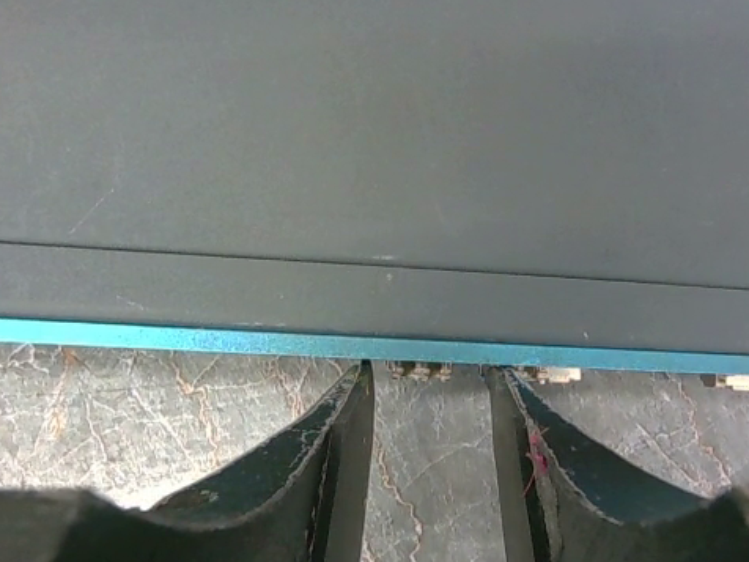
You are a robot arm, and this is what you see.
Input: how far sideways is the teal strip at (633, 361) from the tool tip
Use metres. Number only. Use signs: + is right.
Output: +0.047
